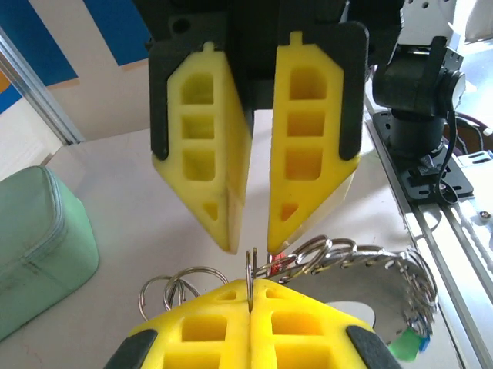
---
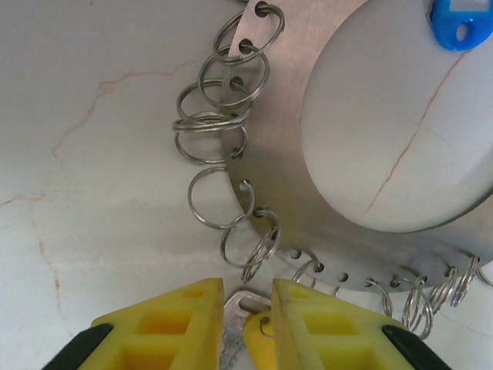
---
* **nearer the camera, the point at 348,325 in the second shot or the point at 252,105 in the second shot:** point at 348,325 in the second shot
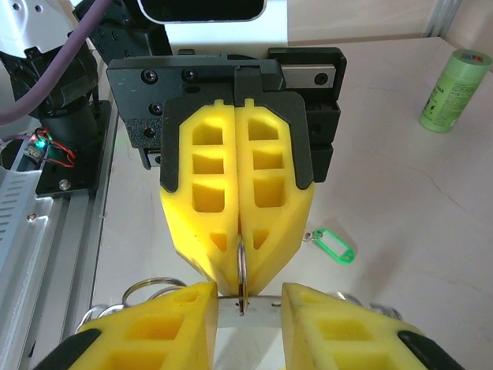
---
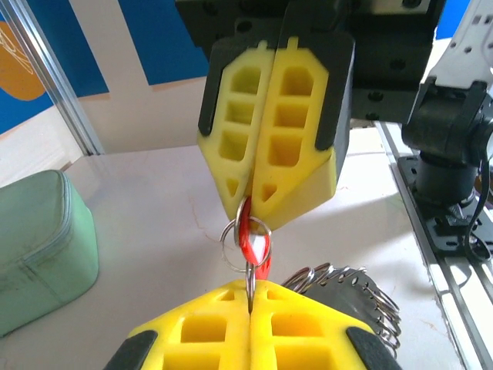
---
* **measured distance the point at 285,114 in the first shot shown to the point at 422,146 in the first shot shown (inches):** 14.2
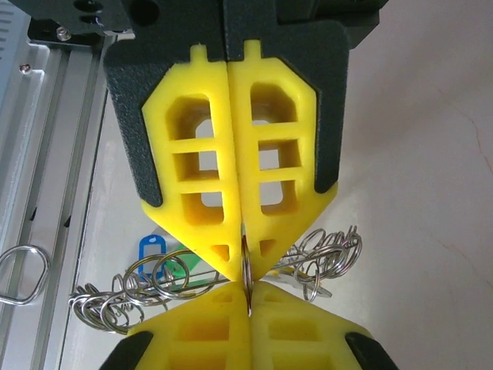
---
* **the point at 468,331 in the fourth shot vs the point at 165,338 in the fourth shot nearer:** point at 165,338 in the fourth shot
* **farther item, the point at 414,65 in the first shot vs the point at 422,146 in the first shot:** point at 422,146 in the first shot
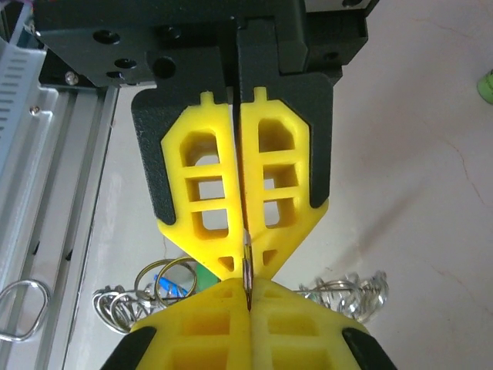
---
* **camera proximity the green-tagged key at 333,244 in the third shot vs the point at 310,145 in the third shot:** point at 310,145 in the third shot
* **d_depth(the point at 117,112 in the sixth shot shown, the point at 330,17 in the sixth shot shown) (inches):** 9.0
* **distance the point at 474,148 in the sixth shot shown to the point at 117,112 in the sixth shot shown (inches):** 16.8
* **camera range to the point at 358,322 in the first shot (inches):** 2.6
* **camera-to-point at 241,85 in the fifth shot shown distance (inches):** 2.8
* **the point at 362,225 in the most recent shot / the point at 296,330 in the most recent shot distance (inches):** 10.5
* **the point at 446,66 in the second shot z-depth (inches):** 4.1
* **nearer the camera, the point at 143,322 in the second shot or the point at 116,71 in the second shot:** point at 143,322 in the second shot
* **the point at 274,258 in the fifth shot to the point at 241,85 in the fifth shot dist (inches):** 1.9
